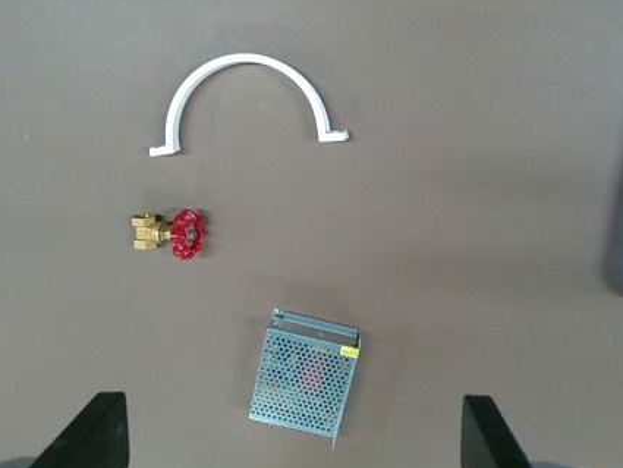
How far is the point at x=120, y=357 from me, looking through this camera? It's roughly 656 mm from the lens.
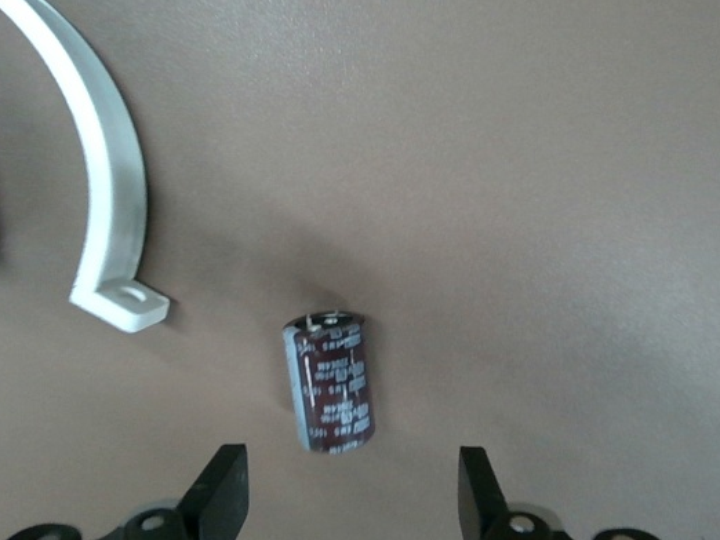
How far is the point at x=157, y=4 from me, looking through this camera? It's roughly 187 mm from the lens.
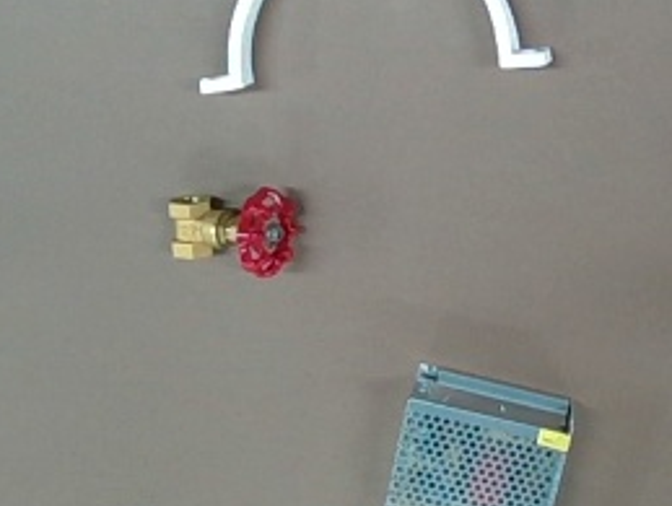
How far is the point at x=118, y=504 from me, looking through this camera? It's roughly 700 mm from the lens.
